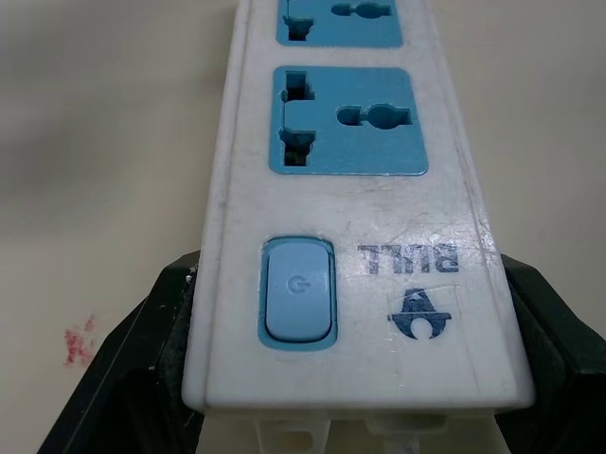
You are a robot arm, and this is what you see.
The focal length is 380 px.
**Question:** Less than 50 mm from the camera: is that where the spot at 239,147 is? Return a boolean.
**Answer:** false

**Question:** Tell me the distance from the camera to the spot at 432,167. Tell me briefly.
**Answer:** Around 77 mm.

**Question:** How far off is the spot at 405,166 from whoever took this picture? Tell me briefly.
**Answer:** The camera is 77 mm from the spot at 405,166.

